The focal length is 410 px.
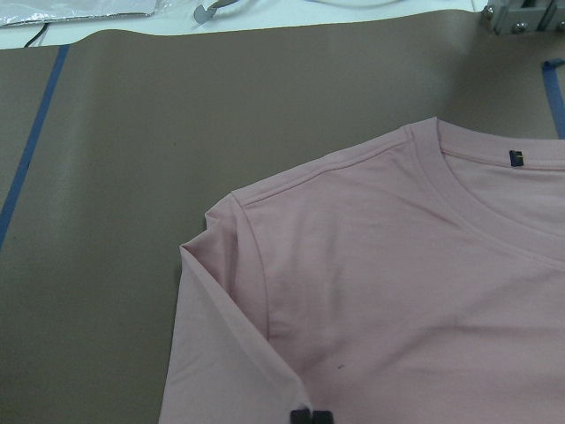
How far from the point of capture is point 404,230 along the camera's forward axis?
264 millimetres

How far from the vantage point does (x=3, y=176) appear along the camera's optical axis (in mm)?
319

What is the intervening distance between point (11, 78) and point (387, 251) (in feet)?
1.175

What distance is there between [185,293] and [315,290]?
82 millimetres

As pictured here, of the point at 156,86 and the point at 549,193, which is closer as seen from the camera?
the point at 549,193

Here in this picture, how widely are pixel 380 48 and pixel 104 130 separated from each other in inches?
9.12

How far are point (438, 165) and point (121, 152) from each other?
0.234 m

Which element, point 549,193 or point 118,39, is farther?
point 118,39

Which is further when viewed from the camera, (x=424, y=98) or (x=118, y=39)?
(x=118, y=39)

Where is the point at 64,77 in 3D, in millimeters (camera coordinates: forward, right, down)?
(357, -190, -120)

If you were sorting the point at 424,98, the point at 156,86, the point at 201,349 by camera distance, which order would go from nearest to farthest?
the point at 201,349
the point at 424,98
the point at 156,86

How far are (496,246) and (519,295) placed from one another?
0.031 m

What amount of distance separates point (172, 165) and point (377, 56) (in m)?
0.183

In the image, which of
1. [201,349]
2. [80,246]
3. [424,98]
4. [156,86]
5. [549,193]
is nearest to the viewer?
[201,349]

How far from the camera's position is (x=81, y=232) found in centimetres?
29.0

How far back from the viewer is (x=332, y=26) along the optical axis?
1.143 ft

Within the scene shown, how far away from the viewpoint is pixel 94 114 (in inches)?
13.21

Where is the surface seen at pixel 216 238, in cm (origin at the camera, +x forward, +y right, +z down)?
(27.5, -4.4, 1.6)

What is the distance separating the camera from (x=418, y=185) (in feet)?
0.905

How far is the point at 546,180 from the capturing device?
0.268 m

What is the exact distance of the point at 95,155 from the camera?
1.041ft

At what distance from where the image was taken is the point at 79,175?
311 millimetres

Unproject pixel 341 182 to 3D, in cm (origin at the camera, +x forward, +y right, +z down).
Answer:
(28.4, 4.0, -2.2)
